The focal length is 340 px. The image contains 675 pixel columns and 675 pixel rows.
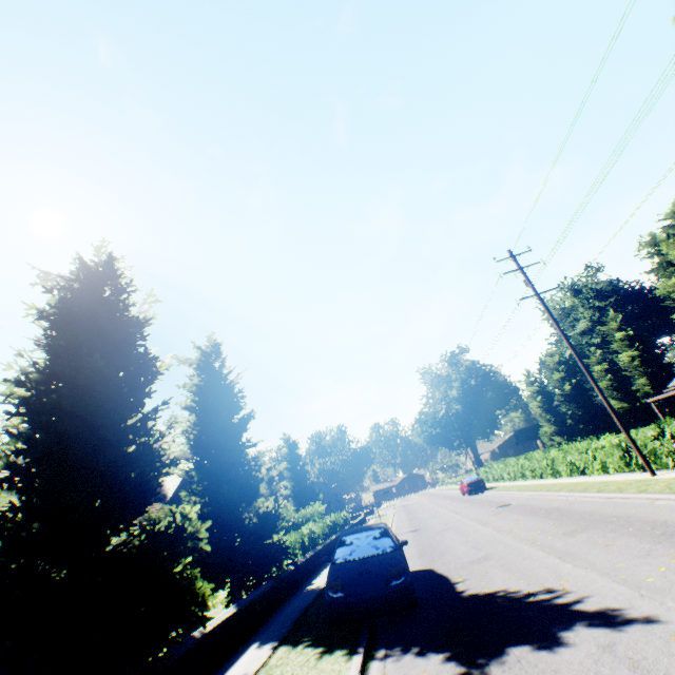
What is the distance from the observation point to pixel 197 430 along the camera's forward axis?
13109mm

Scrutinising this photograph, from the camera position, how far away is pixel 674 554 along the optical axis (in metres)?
6.05

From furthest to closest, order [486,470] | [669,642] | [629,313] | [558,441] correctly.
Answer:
[629,313] → [558,441] → [486,470] → [669,642]

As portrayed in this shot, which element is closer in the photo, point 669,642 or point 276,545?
point 669,642

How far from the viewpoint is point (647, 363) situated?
45688 millimetres

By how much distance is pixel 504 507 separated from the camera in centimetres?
1780

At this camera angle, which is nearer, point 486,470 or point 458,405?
point 486,470

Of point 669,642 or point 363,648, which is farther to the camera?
point 363,648

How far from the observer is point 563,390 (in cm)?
4612

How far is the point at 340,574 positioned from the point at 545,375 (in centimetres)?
7267

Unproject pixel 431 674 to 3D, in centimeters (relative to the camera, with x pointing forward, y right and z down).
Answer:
(465, 130, 465)

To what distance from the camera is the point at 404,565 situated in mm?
7480

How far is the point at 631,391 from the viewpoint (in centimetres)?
4406

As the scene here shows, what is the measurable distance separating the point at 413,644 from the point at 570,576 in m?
3.33

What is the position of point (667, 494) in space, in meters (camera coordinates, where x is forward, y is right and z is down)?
(9.94, 9.70, 4.61)

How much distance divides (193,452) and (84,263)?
7.98 meters

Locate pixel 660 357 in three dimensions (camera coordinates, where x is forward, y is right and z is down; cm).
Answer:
(4450, 4262, 257)

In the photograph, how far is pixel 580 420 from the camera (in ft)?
145

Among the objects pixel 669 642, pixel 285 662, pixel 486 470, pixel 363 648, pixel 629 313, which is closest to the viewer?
pixel 669 642

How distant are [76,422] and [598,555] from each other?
11.1m

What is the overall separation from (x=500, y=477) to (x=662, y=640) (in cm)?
3623

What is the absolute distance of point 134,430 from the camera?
7.46 metres

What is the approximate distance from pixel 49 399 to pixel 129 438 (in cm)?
169
